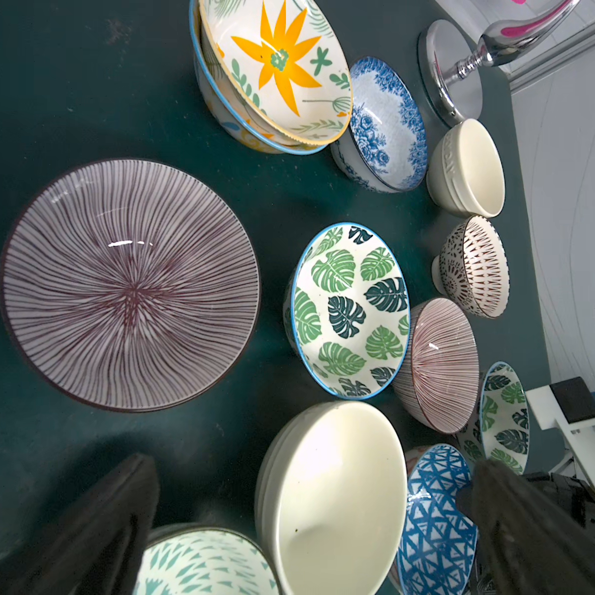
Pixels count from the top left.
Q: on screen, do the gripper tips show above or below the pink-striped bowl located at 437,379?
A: below
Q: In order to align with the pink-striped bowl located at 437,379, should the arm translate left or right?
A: right
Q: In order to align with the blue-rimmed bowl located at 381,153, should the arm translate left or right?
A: right
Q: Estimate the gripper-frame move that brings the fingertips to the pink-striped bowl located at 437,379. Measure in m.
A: right 0.127 metres; down 0.147 metres; forward 0.207 metres
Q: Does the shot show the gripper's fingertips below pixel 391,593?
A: nope
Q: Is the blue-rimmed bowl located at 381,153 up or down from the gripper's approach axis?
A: up
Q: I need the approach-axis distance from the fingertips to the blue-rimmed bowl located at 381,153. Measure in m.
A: about 0.291 metres
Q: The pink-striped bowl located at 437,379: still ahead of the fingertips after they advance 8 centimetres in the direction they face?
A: yep
